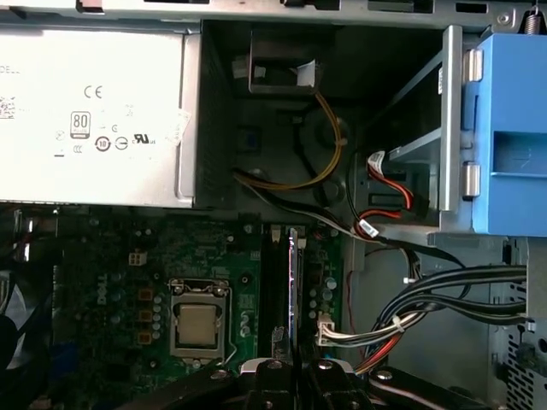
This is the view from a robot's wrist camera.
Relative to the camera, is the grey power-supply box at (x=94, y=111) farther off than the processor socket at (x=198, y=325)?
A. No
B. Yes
A. No
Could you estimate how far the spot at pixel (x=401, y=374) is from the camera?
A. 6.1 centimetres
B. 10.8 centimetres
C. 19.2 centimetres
B. 10.8 centimetres
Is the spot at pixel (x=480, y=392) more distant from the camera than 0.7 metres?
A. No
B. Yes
A. No
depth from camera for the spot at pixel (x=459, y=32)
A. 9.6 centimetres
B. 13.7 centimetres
B. 13.7 centimetres
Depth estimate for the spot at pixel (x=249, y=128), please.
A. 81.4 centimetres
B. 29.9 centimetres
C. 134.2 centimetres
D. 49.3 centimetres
B. 29.9 centimetres
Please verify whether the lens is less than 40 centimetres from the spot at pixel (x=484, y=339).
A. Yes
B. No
A. Yes
